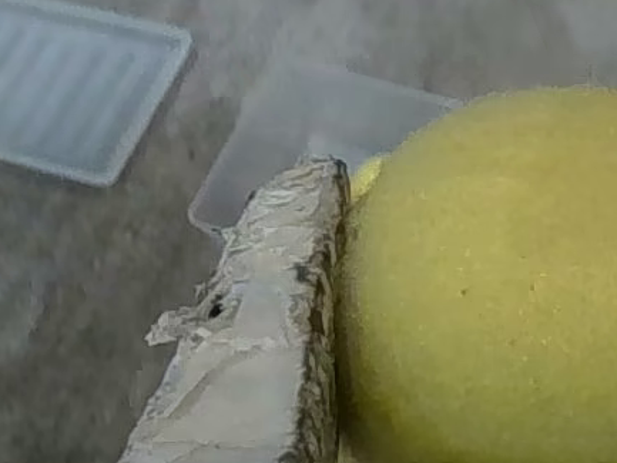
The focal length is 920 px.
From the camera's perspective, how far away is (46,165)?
0.947 m

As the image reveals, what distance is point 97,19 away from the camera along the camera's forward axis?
1020 mm

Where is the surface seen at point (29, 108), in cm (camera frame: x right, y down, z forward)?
(-27.0, -12.1, 98.5)

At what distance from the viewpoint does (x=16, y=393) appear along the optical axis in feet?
2.753

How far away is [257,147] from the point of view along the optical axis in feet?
2.948

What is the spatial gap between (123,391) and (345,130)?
30.7cm

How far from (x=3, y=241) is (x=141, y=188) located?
13.5 centimetres

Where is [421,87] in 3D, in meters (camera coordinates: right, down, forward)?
(0.109, -0.136, 0.874)

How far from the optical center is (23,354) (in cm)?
85.7

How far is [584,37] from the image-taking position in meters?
0.865

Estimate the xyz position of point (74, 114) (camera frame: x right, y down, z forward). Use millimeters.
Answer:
(-223, -114, 968)

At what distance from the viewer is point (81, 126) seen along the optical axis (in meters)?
0.959

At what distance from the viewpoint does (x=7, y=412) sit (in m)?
0.834

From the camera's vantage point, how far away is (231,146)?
90.8 cm
